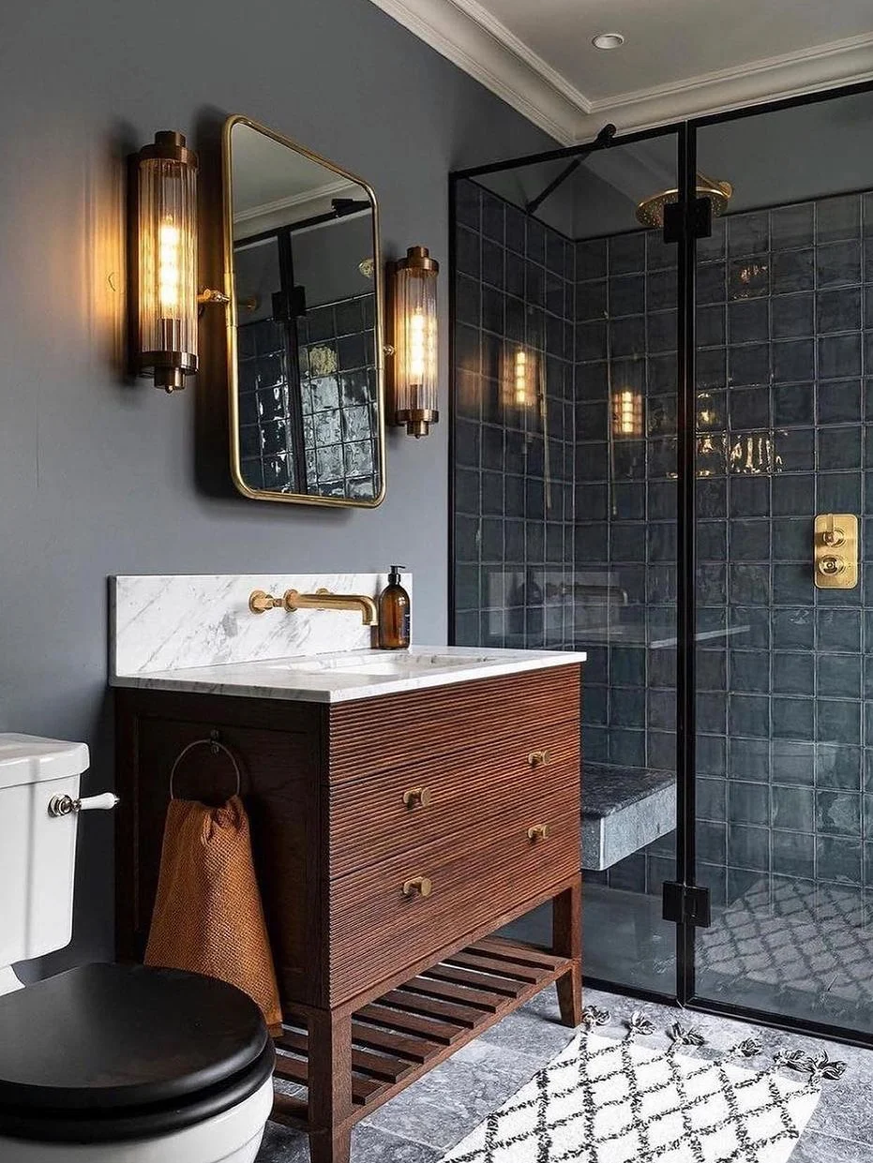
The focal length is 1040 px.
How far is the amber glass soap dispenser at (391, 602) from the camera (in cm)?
252.9
